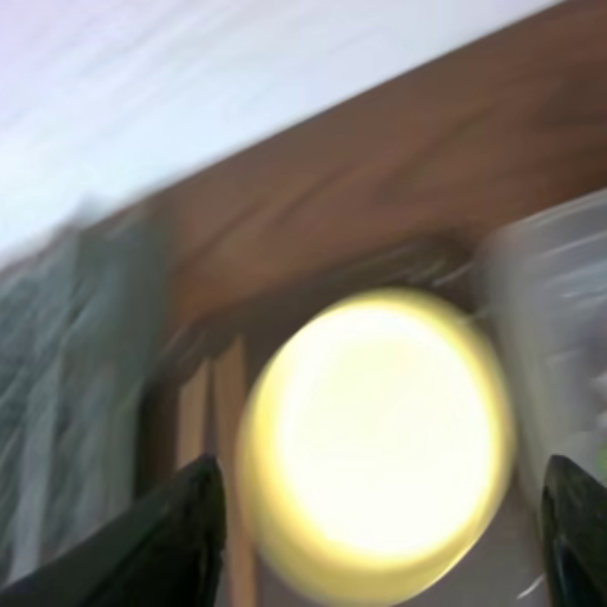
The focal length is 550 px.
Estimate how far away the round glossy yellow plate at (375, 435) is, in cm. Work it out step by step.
True size ~ 21.4 cm
Edge pixels: (266, 557), (483, 340)
Size in the image = sqrt((483 - 266)**2 + (557 - 340)**2) = 307 px
Distance from the camera = focal length * true size / size in the image = 550 * 21.4 / 307 = 38.3 cm
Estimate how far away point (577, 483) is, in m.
0.085
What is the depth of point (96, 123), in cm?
47.5
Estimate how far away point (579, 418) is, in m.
0.309
